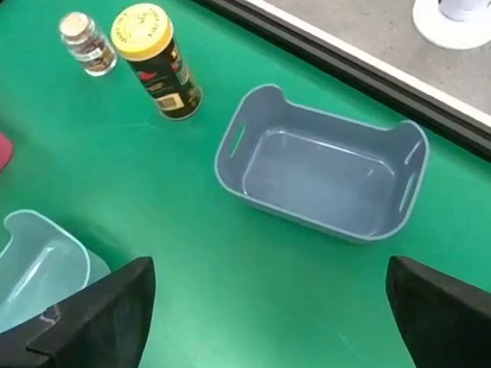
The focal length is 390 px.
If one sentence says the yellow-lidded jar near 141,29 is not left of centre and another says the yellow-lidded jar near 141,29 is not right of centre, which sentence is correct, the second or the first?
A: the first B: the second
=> B: the second
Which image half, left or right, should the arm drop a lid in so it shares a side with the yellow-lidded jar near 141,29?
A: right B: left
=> B: left
